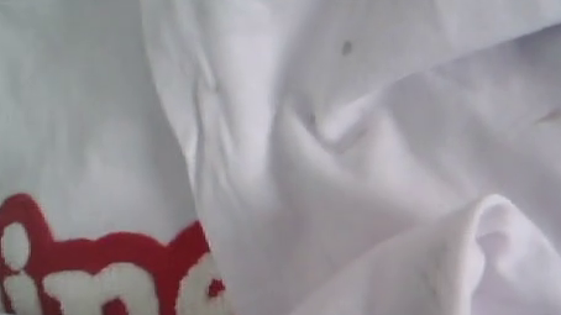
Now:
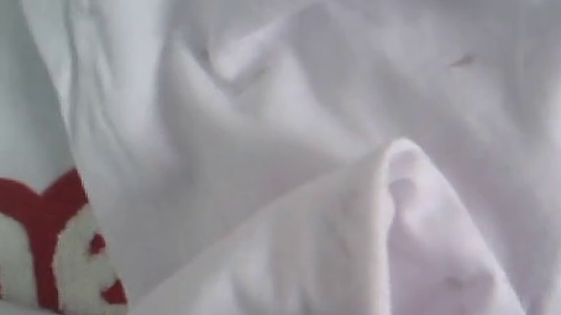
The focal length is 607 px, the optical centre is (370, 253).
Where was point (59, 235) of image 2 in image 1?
[182, 281]
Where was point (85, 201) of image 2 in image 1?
[207, 251]
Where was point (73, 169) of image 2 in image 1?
[196, 222]
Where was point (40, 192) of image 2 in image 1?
[166, 243]
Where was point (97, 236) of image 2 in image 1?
[215, 281]
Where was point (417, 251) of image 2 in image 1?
[515, 291]
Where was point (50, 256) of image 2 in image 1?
[173, 300]
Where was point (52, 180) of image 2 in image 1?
[177, 233]
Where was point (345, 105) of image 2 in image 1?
[441, 160]
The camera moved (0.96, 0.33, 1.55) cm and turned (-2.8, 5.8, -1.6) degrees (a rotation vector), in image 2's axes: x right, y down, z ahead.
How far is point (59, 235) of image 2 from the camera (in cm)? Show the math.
Same point in image 1: (182, 281)
Lens distortion: small
With the camera's turn undone = (182, 281) rotated by (2.8, -5.8, 1.6) degrees = (112, 245)
Disparity in x = 112 - 59 = 53 px
Pixels from centre = 112 - 370 = -258 px
Depth = (focal length · move right - pixels from centre · move ahead) / disparity = (607 · 0.96 - (-258) · 1.55) / 53 = (582.72 - (-399.9)) / 53 = 982.62 / 53 = 18.5 cm
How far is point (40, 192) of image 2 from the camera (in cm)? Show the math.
Same point in image 1: (166, 243)
Lens distortion: small
With the camera's turn undone = (166, 243) rotated by (2.8, -5.8, 1.6) degrees = (95, 205)
Disparity in x = 95 - 40 = 55 px
Pixels from centre = 95 - 370 = -275 px
Depth = (focal length · move right - pixels from centre · move ahead) / disparity = (607 · 0.96 - (-275) · 1.55) / 55 = (582.72 - (-426.25)) / 55 = 1008.97 / 55 = 18.3 cm
